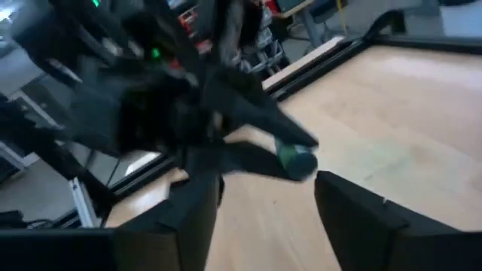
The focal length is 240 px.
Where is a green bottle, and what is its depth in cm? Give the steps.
Position in the image: (296, 159)
Opposite edges: (277, 157), (316, 167)
Size in the image = √((316 − 277)² + (167 − 157)²) = 40 px
Actual size ≈ 2.4 cm
Depth = focal length × actual size / size in the image = 240 × 2.4 / 40 = 14.4 cm
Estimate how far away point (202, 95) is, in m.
0.157
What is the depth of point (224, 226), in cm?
34.5
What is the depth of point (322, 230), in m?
0.265
